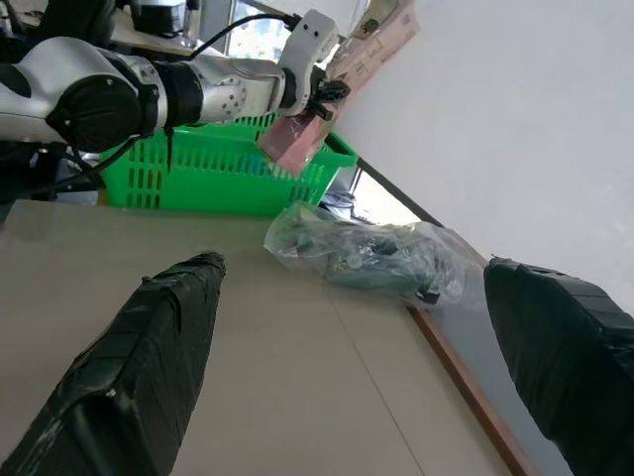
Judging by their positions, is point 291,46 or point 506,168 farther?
point 506,168

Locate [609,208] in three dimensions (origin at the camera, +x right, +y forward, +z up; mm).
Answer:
(438, 564, 46)

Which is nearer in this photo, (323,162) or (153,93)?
(153,93)

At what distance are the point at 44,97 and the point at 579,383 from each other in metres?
0.32

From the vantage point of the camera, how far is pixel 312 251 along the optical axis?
45.6 cm

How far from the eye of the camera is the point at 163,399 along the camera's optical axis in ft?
0.21

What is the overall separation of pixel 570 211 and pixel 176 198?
1.977 ft

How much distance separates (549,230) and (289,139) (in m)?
0.46

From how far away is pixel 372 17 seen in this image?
43.1 cm

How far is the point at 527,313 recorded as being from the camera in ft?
0.26

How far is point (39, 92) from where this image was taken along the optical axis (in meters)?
0.26

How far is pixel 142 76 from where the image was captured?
30.2 cm

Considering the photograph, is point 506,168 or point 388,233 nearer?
point 388,233

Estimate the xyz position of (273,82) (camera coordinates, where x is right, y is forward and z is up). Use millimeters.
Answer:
(-39, 389, 158)

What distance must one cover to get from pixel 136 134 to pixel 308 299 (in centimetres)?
26.5

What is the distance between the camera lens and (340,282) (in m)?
0.47

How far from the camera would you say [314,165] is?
0.55 m

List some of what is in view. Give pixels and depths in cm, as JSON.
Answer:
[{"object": "green basket", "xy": [213, 169], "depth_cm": 52.0}, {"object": "long slim pink printed box", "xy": [342, 75], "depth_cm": 44.6}]
